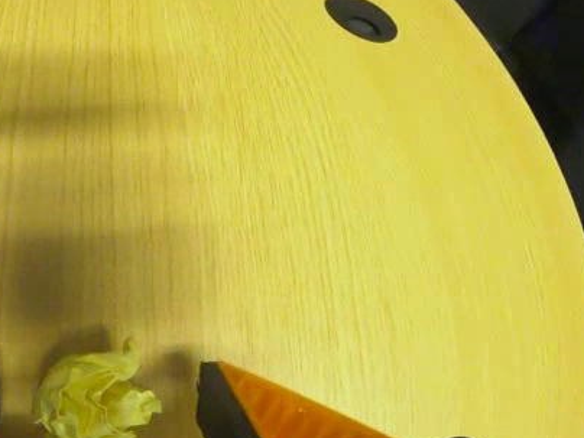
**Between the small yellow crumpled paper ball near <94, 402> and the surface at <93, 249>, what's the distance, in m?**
Straight line: 0.071 metres.

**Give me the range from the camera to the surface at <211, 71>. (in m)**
The camera is 0.234 metres from the surface at <211, 71>.

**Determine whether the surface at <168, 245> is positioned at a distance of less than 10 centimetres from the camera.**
No

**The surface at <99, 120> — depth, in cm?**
19.3 centimetres from the camera.

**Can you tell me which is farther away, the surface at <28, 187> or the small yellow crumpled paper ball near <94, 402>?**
The surface at <28, 187> lies farther out.

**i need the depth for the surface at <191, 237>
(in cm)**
18.8 centimetres, roughly.

